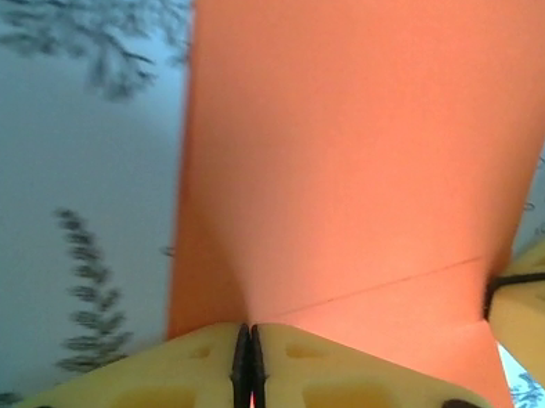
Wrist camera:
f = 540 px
Input: According to the camera on the gripper, do we move up or down to point at the paper at (386, 65)?
Output: up
Input: How deep is the paper at (386, 65) relative to the fingertips, in the gripper's pointing direction? No need to be exact. Write numbers in words.
Output: two centimetres
Input: Must the jaws be moved left so they line up with the paper at (386, 65)? True or false?
Output: false
